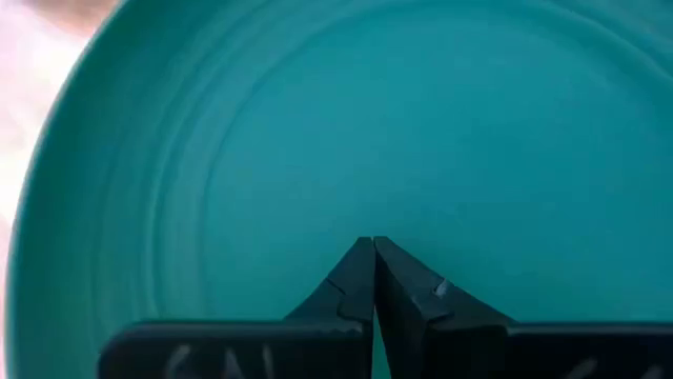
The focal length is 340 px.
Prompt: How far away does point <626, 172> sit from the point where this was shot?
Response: Around 11.5 cm

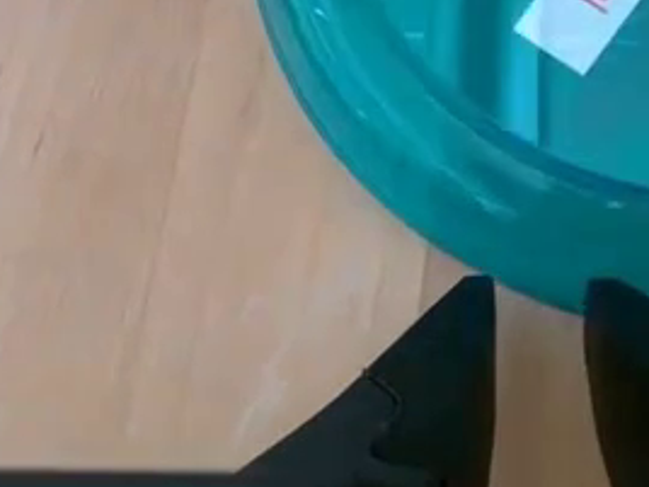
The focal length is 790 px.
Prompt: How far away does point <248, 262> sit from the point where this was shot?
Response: Around 14.4 cm

